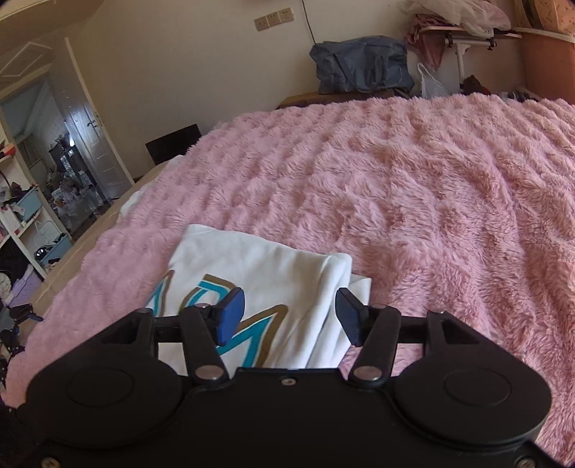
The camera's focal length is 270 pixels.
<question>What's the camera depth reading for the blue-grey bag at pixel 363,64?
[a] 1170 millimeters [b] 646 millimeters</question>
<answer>a</answer>
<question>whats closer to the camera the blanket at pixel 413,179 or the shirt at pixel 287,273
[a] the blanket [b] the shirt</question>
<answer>b</answer>
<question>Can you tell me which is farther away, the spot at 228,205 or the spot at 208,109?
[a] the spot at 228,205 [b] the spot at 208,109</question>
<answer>b</answer>
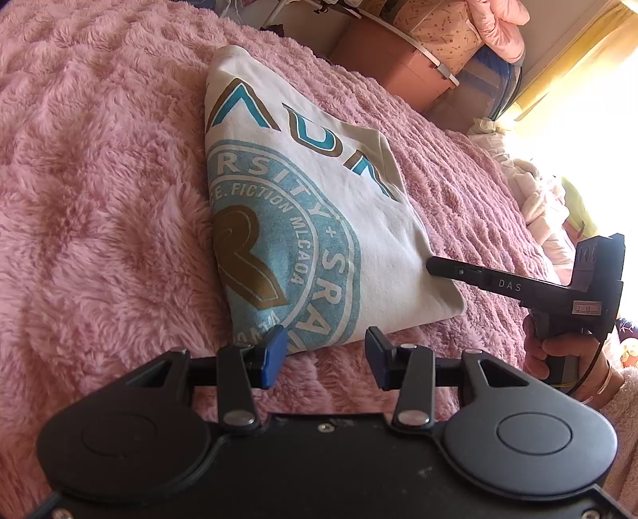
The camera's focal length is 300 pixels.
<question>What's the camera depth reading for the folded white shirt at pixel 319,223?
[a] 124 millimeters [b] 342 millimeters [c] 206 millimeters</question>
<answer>c</answer>
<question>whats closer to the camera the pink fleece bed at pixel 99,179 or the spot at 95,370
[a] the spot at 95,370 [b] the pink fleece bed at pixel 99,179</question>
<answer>a</answer>
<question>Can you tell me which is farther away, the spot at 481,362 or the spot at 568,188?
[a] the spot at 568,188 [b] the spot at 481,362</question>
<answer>a</answer>
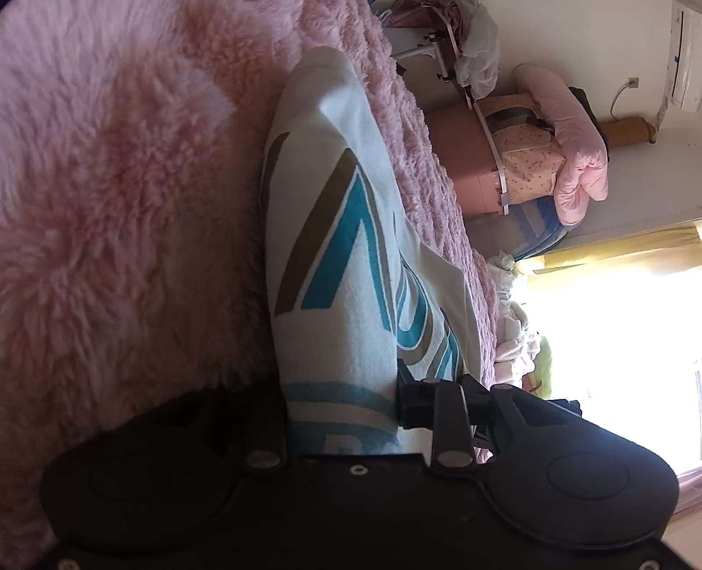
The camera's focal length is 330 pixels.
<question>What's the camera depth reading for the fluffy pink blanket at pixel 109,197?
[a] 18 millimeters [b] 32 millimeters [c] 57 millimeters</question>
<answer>c</answer>
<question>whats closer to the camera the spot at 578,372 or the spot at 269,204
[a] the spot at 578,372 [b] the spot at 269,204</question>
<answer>b</answer>
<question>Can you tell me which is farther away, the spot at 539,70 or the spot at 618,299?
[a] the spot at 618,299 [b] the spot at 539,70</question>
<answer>a</answer>
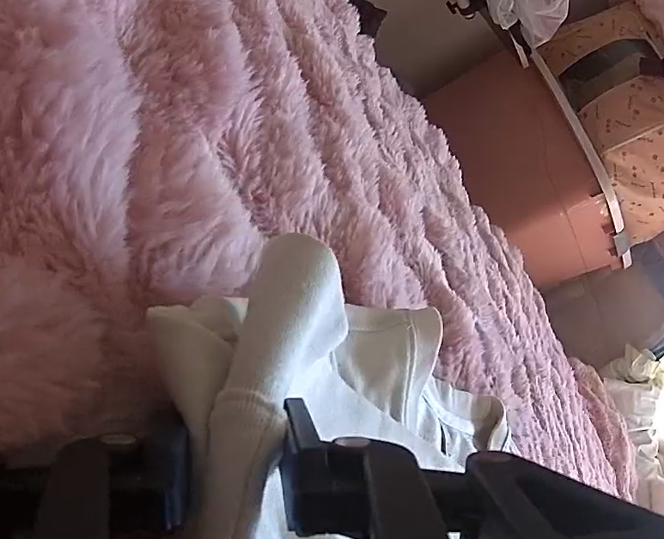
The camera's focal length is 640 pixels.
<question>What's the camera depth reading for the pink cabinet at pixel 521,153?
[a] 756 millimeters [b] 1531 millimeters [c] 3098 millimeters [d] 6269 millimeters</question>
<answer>b</answer>
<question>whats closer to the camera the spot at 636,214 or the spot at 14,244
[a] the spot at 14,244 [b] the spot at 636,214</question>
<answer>a</answer>
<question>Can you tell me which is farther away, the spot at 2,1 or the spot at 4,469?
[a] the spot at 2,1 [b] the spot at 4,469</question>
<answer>a</answer>
